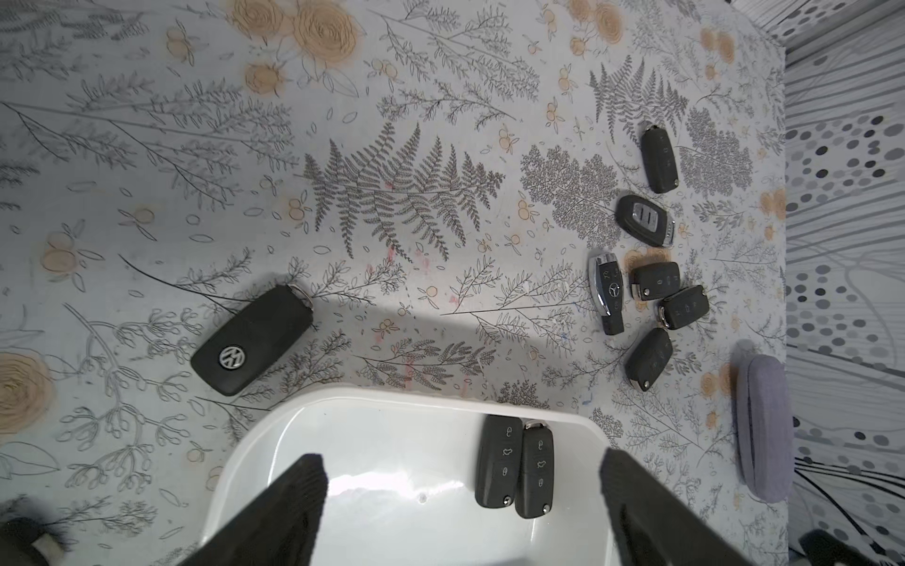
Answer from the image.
Prompt: Does aligning the hand with the VW key near 252,341 involve moving right? Answer yes or no.
Response: no

Prompt: Estimate the straight-line distance from the gripper tips to the storage box near 382,455. Answer in centimetres. Digits only.
Response: 15.3

Prompt: How much farther forward along the tool axis is the VW key near 252,341 than the fingertips? Answer in centimetres. Digits only.
Response: 9.1

